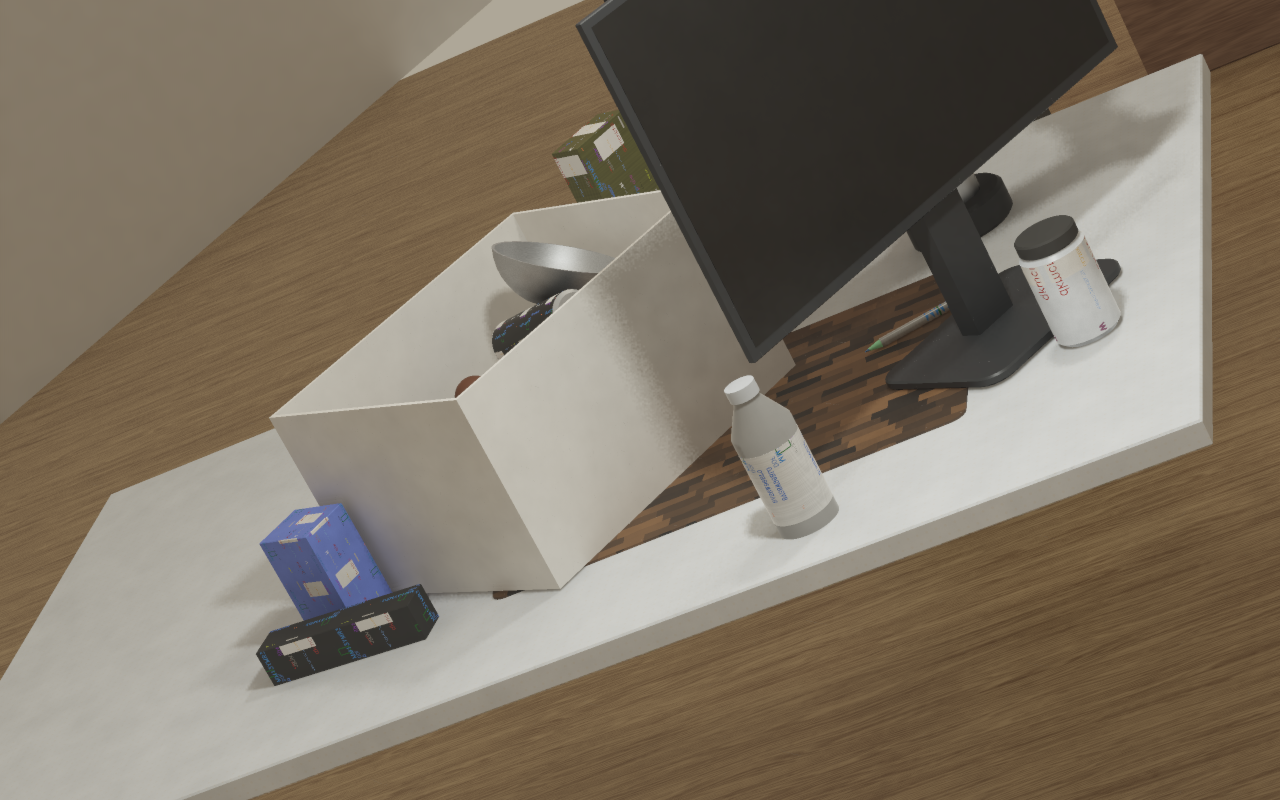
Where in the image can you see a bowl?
[545,267]

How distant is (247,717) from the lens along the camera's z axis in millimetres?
3605

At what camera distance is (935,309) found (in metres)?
3.675

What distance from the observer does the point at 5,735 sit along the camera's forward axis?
12.732 feet

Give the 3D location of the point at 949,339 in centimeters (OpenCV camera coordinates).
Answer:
(30.6, -6.0, 358.3)

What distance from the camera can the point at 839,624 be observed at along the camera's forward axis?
4.785 meters

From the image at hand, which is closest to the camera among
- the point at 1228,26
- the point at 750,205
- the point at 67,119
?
the point at 750,205

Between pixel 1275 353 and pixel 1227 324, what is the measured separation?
0.169 metres

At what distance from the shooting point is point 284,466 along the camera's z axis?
13.902 ft

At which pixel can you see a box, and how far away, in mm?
[323, 561], 3631 mm

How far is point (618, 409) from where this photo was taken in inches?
140.88

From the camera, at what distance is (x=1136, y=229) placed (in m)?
3.644

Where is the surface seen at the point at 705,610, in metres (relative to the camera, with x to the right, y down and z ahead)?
(0.060, 0.194, 3.331)

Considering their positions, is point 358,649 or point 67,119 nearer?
point 358,649

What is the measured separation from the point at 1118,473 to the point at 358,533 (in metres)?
0.848

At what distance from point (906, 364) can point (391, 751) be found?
1728 millimetres

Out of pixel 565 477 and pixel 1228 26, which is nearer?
pixel 565 477

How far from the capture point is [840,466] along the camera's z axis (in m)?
3.463

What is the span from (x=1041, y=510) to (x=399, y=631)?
57.37 inches
